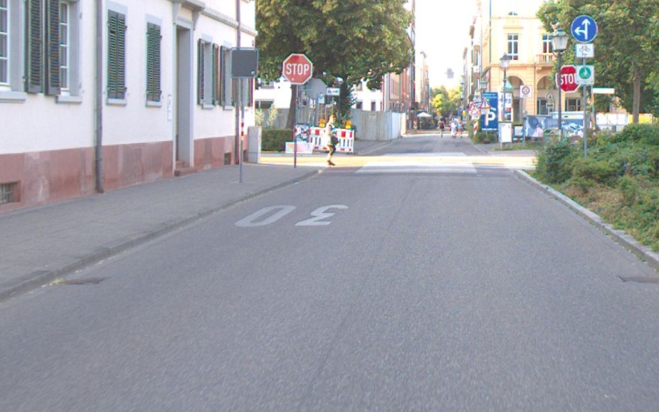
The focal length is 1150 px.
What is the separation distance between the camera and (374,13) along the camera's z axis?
52.8m

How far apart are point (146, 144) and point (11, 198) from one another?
23.9 feet

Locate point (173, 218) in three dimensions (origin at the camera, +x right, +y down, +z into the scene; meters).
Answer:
(-2.43, 0.17, 18.56)

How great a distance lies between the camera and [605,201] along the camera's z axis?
790 inches

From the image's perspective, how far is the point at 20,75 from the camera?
60.2 feet

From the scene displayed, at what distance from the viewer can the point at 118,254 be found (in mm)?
14427

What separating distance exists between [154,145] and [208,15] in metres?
6.27

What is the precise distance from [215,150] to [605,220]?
1742 cm

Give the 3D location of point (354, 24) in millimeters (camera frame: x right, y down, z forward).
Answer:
(1142, -8029, 53363)

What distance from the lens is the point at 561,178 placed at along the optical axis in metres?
26.9

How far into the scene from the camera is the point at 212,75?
106 feet

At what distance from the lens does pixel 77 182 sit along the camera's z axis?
21.0 metres

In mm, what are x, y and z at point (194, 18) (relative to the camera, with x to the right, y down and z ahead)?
(-3426, -4578, 29822)

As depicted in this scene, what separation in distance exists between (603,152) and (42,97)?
13017 millimetres

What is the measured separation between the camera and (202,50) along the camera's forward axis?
100 ft

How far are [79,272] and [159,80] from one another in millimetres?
14083

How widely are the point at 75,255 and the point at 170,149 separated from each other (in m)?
14.1

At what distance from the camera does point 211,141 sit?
1269 inches
